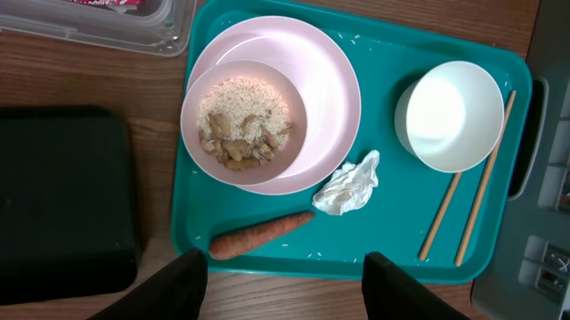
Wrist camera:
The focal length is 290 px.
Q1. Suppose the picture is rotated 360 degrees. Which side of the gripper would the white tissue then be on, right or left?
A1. right

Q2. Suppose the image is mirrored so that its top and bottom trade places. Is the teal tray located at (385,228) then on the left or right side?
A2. right

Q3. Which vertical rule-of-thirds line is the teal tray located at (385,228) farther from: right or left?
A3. left

